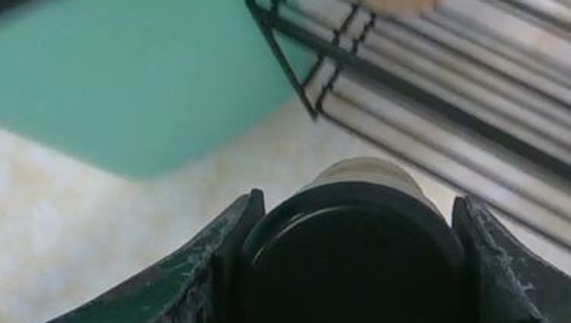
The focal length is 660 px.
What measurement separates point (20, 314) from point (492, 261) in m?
0.46

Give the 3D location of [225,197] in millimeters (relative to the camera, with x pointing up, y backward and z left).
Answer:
(-25, -480, 41)

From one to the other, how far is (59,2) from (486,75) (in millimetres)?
297

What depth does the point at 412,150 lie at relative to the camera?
1.484ft

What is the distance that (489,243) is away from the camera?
108 millimetres

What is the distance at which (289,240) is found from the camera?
10.5 centimetres

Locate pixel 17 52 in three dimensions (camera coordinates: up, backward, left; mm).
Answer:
(46, -286, 109)

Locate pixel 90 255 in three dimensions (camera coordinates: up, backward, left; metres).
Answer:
(-0.066, -0.493, 0.135)

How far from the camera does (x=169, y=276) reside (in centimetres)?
9.9

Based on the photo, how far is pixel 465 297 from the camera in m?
0.10

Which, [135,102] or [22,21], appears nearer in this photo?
[22,21]

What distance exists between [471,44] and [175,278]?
0.41 meters

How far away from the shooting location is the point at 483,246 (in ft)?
0.35

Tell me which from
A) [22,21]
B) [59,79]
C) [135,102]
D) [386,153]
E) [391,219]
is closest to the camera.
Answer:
[391,219]

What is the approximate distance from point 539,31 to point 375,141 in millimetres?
144

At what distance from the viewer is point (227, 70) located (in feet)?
1.27

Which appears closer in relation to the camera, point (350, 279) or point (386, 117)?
point (350, 279)

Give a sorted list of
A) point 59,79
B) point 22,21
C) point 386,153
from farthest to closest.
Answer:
point 386,153
point 59,79
point 22,21

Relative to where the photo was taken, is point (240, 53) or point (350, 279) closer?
point (350, 279)

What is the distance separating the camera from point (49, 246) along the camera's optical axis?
19.79 inches

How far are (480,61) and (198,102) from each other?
0.20 m

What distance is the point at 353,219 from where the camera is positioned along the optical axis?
0.338ft

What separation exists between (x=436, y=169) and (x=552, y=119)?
87 mm
